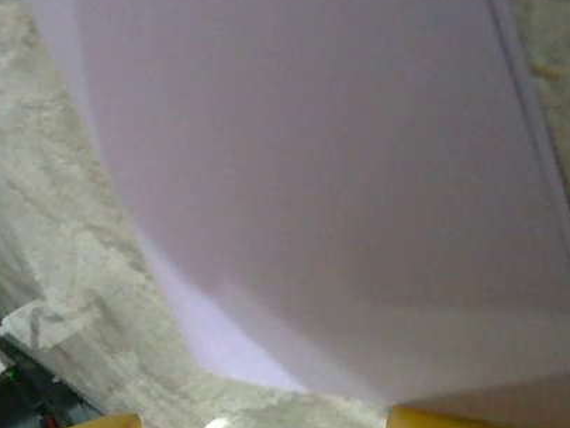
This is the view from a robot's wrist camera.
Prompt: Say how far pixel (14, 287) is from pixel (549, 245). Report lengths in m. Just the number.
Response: 0.319

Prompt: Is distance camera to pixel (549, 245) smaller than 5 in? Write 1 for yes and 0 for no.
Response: 1

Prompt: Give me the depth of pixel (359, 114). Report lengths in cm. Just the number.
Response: 7.3

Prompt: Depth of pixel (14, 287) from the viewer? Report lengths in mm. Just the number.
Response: 316

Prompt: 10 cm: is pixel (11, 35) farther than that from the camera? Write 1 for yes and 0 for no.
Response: 1

